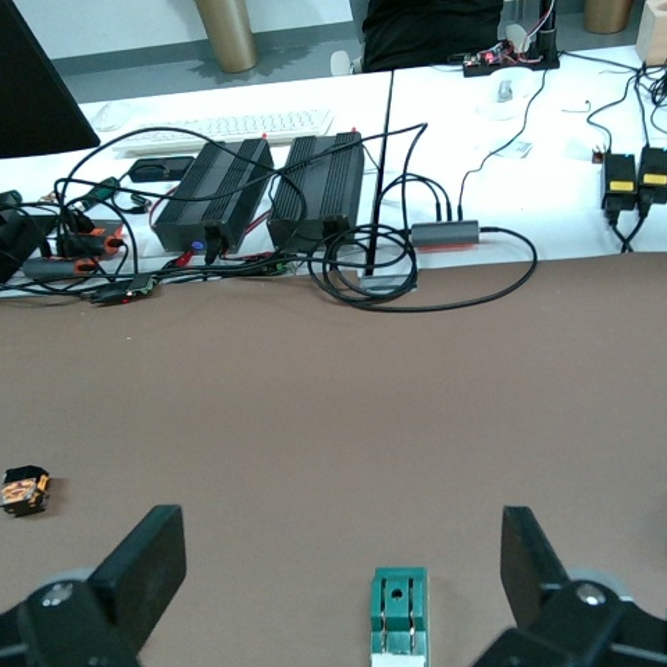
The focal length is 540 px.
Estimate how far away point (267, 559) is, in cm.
49.5
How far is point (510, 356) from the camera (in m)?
0.617
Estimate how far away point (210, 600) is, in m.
0.477
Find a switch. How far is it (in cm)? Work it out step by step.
Pixel: (399, 617)
Opposite edges: (371, 616), (427, 616)
Size in the image = 427 - 371 = 56 px
Physical size ≈ 4.2 cm
Depth = focal length · physical size / size in the image = 540 · 4.2 / 56 = 40.5 cm
